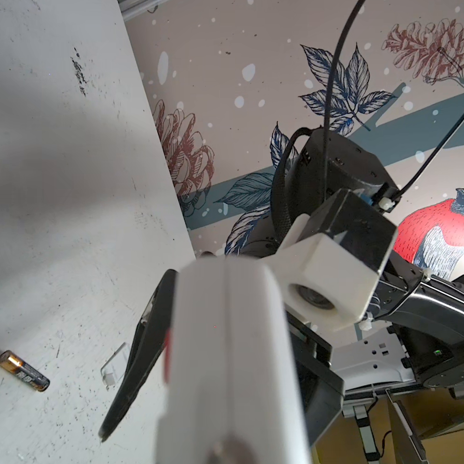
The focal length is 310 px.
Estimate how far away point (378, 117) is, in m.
0.680
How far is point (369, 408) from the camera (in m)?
0.841
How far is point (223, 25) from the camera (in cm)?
70.0
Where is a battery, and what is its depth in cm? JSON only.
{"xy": [14, 365], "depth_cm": 22.5}
